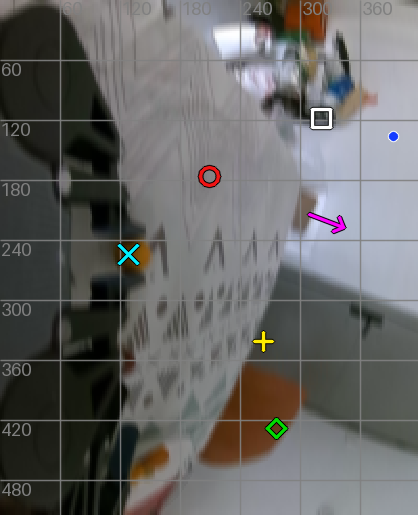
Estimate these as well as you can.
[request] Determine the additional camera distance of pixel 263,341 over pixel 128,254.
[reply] Relative to the camera, pixel 263,341 is deeper than pixel 128,254 by 1.551 m.
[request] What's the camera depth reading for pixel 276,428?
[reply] The depth at pixel 276,428 is 0.723 m.
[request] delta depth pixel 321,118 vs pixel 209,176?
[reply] The distance from the camera to pixel 321,118 exceeds that to pixel 209,176 by 1.187 m.
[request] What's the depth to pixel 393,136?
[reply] The camera sees pixel 393,136 at a depth of 1.188 m.
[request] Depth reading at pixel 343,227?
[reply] Pixel 343,227 lies at roughly 1.420 m from the camera.
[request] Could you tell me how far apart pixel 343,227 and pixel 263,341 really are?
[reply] The real-world distance between pixel 343,227 and pixel 263,341 is approximately 0.928 m.
